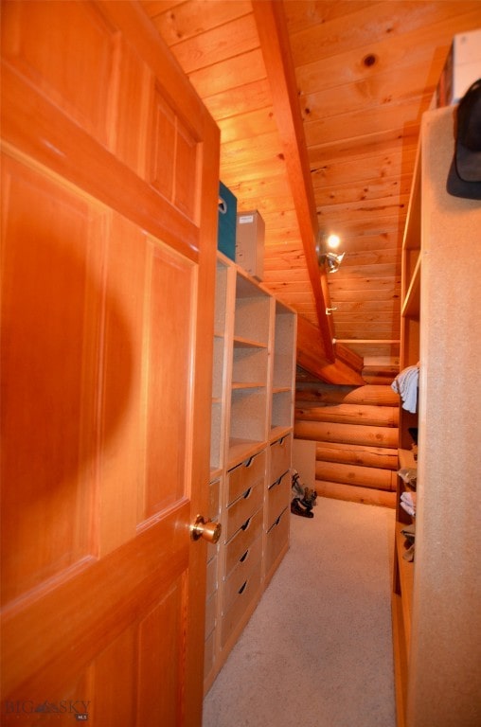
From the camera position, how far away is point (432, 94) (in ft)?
5.38

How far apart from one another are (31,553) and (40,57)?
78cm

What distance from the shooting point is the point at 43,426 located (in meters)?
0.51

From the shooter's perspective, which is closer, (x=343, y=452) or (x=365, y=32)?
(x=365, y=32)

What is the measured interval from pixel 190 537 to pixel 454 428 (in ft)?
2.71

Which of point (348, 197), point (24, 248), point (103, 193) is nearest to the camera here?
point (24, 248)

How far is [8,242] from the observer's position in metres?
0.46

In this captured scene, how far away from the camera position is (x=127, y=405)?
0.67 metres

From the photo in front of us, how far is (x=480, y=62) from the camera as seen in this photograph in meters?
0.86

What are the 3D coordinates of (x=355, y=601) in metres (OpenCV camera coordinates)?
(0.78, 1.62, 2.14)

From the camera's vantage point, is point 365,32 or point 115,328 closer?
point 115,328

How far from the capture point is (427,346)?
941 millimetres

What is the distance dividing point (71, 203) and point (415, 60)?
6.15 feet

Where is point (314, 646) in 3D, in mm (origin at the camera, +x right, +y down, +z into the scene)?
(420, 1595, 1773)

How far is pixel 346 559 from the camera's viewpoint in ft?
8.71

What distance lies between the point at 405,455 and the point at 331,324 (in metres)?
1.62

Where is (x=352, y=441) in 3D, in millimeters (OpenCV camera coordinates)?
(1449, 1009, 4059)

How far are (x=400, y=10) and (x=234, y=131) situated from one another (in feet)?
2.89

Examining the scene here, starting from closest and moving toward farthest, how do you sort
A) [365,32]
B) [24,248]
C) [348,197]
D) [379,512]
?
[24,248] < [365,32] < [348,197] < [379,512]

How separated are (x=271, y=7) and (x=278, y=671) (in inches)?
117

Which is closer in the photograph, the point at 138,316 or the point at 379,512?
the point at 138,316

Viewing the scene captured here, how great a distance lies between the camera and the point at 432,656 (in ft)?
3.01

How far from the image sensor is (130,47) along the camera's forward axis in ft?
2.19
